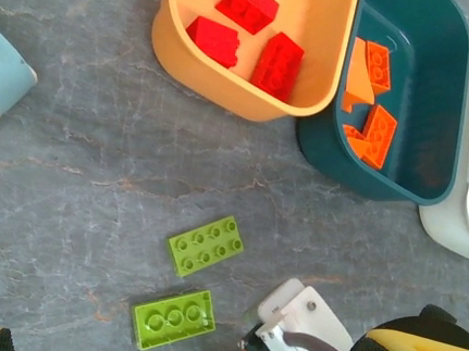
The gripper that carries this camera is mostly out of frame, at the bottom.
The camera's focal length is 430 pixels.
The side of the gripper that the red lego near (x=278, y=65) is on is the right.
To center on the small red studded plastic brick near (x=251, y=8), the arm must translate right.
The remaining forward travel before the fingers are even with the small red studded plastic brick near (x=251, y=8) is 345 millimeters.
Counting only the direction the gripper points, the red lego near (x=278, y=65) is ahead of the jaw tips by 334 millimeters.
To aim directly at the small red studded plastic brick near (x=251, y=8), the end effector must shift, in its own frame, up.
